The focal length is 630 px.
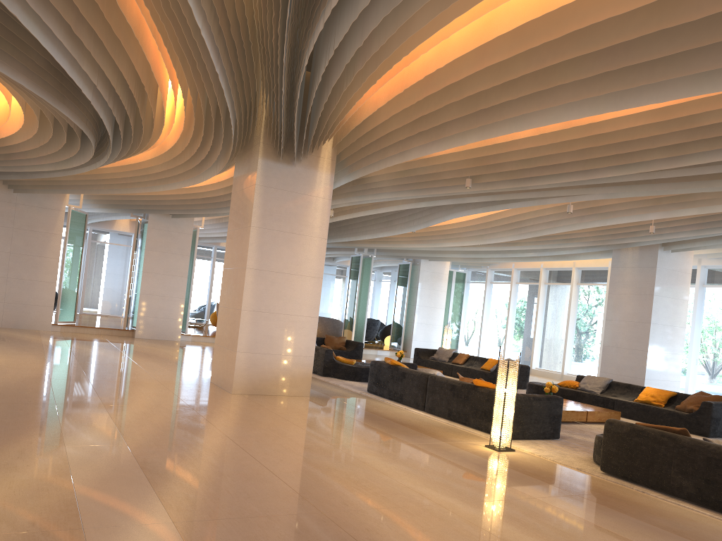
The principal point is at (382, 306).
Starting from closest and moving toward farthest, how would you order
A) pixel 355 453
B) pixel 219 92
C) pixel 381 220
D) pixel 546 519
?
pixel 546 519, pixel 355 453, pixel 219 92, pixel 381 220

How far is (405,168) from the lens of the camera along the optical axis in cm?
1035

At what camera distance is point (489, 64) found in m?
5.84

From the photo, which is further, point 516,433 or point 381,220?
point 381,220

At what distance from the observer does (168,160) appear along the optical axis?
39.6 feet

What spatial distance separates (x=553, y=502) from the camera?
523cm

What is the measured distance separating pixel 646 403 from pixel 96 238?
2062 cm

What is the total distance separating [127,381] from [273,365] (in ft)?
7.10

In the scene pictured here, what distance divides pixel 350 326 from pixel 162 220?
7124mm

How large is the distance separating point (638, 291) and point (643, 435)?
8853 millimetres

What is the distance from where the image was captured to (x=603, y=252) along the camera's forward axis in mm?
15979

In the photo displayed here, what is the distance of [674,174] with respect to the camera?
7.75 metres

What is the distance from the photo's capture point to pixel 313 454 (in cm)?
602

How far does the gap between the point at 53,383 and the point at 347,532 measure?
20.1 feet

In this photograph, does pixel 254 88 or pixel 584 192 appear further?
pixel 584 192

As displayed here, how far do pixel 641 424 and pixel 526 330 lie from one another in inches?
586

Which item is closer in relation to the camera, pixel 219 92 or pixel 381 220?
pixel 219 92

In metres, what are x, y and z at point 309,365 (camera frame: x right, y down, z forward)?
(-1.14, 0.93, 9.82)

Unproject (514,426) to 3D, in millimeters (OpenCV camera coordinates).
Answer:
(1654, 1508, 7851)

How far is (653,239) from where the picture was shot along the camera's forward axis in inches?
497

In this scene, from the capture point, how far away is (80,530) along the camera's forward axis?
11.7 ft

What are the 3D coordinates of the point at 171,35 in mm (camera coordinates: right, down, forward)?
(-2060, -2648, 6104)

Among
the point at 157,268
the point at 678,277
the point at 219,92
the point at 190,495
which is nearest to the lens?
the point at 190,495
